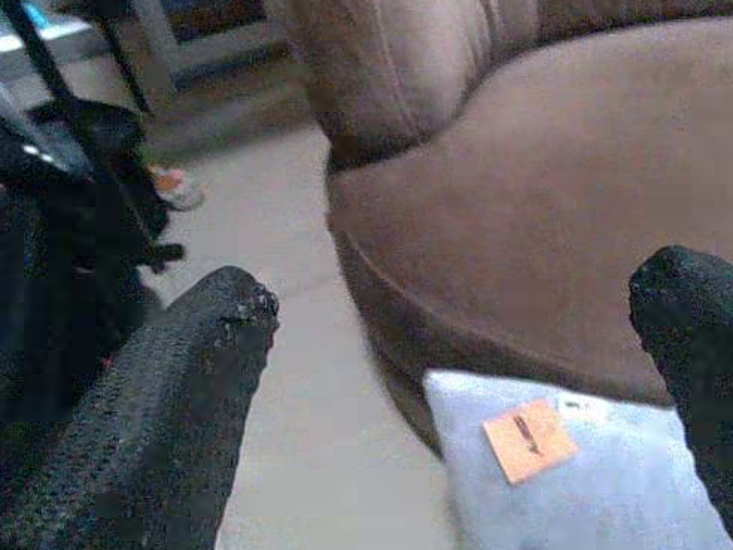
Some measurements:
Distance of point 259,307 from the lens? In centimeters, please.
9.9 centimeters.
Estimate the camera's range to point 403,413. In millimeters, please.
858 millimeters.
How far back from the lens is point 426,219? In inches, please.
21.3 inches.
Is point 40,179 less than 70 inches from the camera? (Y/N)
Y.
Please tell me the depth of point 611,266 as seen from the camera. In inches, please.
17.7 inches.
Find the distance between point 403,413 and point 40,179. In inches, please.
27.9 inches.
